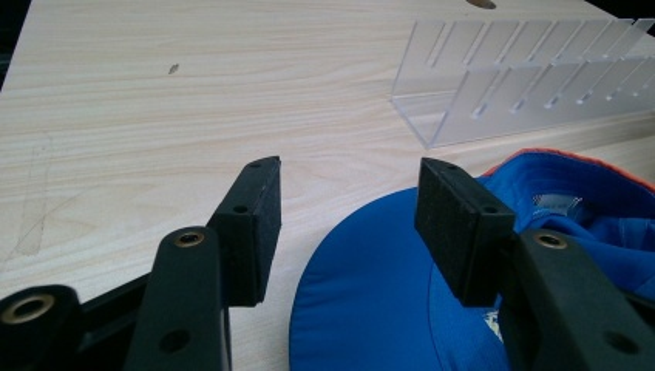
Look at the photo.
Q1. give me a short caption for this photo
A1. a black gripper reaches over a cap on a light wooden table.

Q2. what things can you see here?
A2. there's a blue cap with orange-red edging, a clear slotted plastic rack, a pale wooden surface and the black gripper fingers.

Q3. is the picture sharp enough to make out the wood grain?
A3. yes, it's fairly clear and the grain on the surface shows up well.

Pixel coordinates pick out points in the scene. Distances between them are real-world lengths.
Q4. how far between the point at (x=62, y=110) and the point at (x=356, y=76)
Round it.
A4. Around 23 centimeters.

